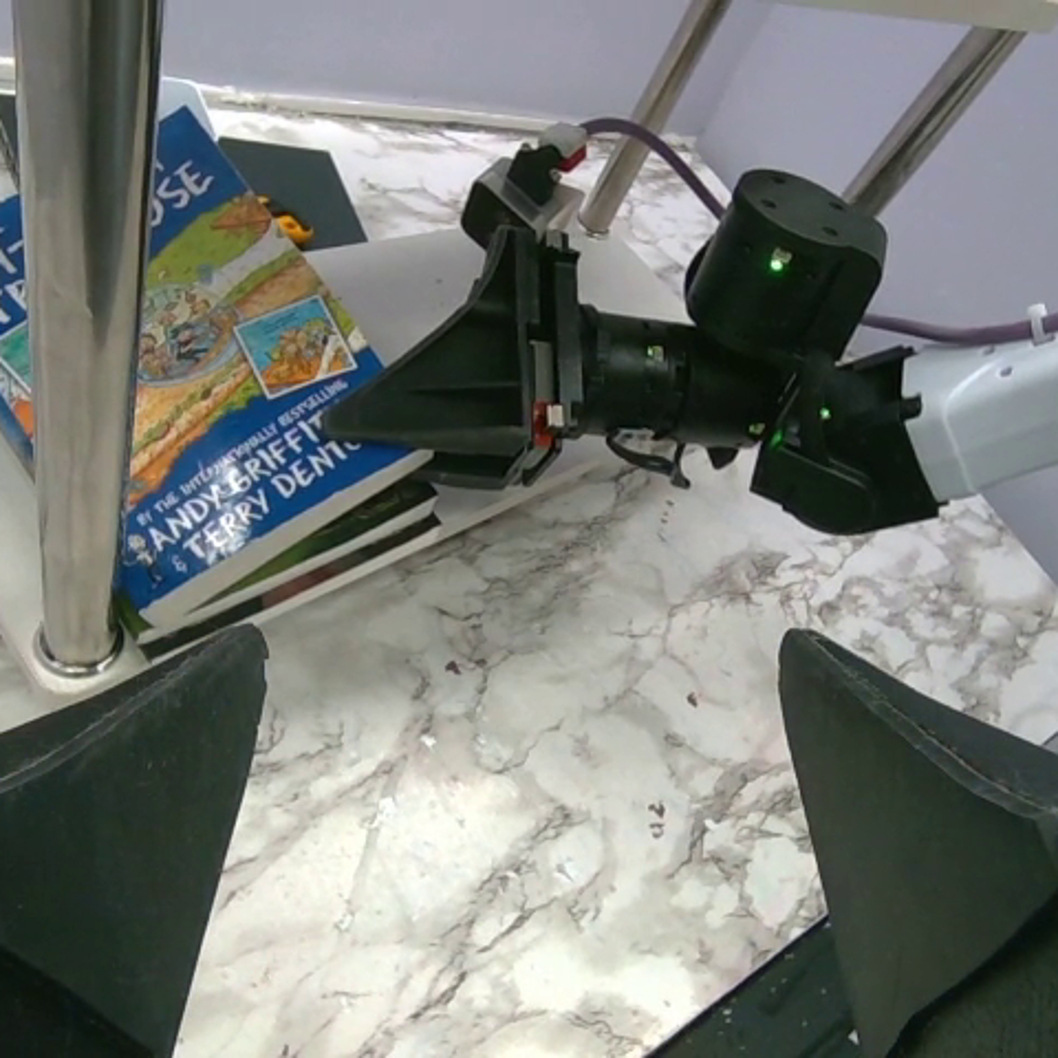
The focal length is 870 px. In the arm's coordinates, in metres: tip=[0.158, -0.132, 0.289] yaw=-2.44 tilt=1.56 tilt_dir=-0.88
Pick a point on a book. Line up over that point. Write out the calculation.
Book: at (252, 347)
Where the gripper would land: (267, 987)
Error right in the image ~ -0.070 m
Error up in the image ~ 0.202 m
Image right, in the arm's axes = (cos(yaw), sin(yaw)) = (cos(-2.44), sin(-2.44)) = (-0.764, -0.645)
Image up, in the arm's axes = (-sin(yaw), cos(yaw)) = (0.645, -0.764)
Move = error right * image right + error up * image up = -0.070 * (-0.764, -0.645) + 0.202 * (0.645, -0.764) = (0.184, -0.109) m
Target = tip + move = (0.158, -0.132) + (0.184, -0.109) = (0.342, -0.241) m
Distance to move = sqrt(0.184**2 + (-0.109)**2) = 0.214 m
Lined up before the move (within 0.02 m)? 0.214 >= 0.02, so no
